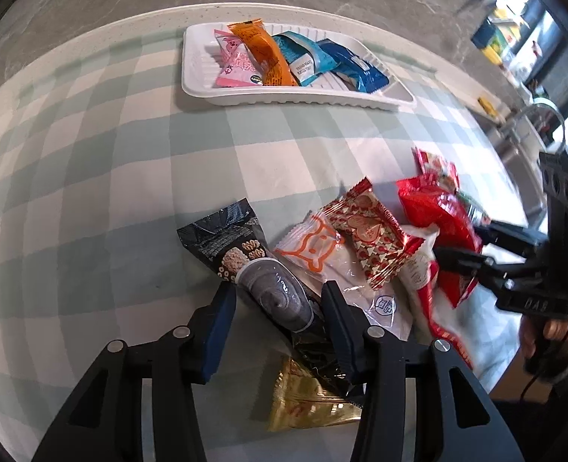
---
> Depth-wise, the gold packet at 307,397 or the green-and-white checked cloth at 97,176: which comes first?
The gold packet.
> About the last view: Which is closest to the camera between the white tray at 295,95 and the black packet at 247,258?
The black packet.
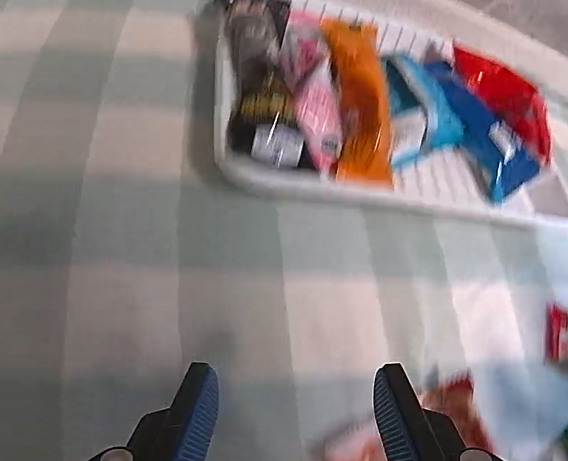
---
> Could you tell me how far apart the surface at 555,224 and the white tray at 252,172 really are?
226 mm.
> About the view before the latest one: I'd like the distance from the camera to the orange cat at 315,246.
144 mm.
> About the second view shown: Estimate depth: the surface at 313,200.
253 mm.
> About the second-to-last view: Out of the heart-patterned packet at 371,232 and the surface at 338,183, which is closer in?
The heart-patterned packet at 371,232.
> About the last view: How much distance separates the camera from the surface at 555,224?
280 mm.
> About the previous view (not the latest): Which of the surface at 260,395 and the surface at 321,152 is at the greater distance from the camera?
The surface at 321,152.
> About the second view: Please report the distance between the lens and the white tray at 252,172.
212 mm.
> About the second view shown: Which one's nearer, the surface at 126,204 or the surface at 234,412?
The surface at 234,412.
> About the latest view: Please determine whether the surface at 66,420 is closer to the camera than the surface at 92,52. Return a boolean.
True
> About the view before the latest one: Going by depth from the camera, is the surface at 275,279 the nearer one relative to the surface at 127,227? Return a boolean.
True
